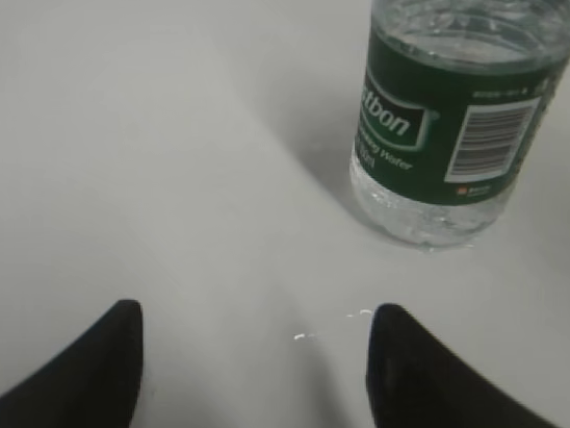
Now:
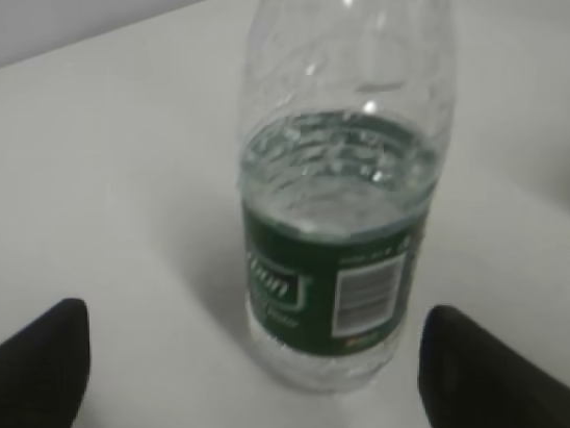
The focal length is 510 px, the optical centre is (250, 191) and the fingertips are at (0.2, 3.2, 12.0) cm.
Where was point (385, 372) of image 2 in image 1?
[485, 235]
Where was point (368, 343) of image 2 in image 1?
[478, 195]
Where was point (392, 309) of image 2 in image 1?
[510, 164]
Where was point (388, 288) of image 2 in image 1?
[513, 136]
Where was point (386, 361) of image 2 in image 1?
[489, 222]
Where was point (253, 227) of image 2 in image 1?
[378, 63]
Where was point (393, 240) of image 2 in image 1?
[531, 79]
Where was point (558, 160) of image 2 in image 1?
out of view
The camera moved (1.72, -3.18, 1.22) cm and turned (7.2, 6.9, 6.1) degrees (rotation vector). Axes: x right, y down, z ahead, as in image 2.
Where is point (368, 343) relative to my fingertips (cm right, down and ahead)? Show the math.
Match in image 1: (478, 195)
Lens distortion: small
Without the rotation = (478, 195) rotated by (-7.2, -6.9, -6.1) degrees = (411, 238)
Disparity in y = 238 - 343 = -105 px
Pixels from centre = 238 - 191 = 47 px
Depth = (focal length · move down - pixels from centre · move ahead) / disparity = (510 · (-3.18) - 47 · 1.22) / (-105) = (-1621.8 - 57.34) / (-105) = -1679.14 / (-105) = 16.0 cm
Right of the camera = (x - centre x) · depth / focal length = (368 - 250) · 16.0 / 510 = 3.7 cm
Down from the camera = (y - centre y) · depth / focal length = (343 - 191) · 16.0 / 510 = 4.8 cm
Offset = (right, down, depth) - fingertips = (3.7, 4.8, 16.0) - (0.2, 3.2, 12.0) = (3.5, 1.6, 4.0) cm
Is that point where the fingertips would close? no
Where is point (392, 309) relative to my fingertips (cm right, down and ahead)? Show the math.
Match in image 1: (510, 164)
Lens distortion: small
Without the rotation = (510, 164) rotated by (-7.2, -6.9, -6.1) degrees = (436, 205)
Disparity in y = 205 - 309 = -104 px
Pixels from centre = 205 - 191 = 14 px
Depth = (focal length · move down - pixels from centre · move ahead) / disparity = (510 · (-3.18) - 14 · 1.22) / (-104) = (-1621.8 - 17.08) / (-104) = -1638.88 / (-104) = 15.8 cm
Right of the camera = (x - centre x) · depth / focal length = (392 - 250) · 15.8 / 510 = 4.4 cm
Down from the camera = (y - centre y) · depth / focal length = (309 - 191) · 15.8 / 510 = 3.7 cm
Offset = (right, down, depth) - fingertips = (4.4, 3.7, 15.8) - (0.2, 3.2, 12.0) = (4.2, 0.5, 3.8) cm
Is that point where the fingertips would close? no
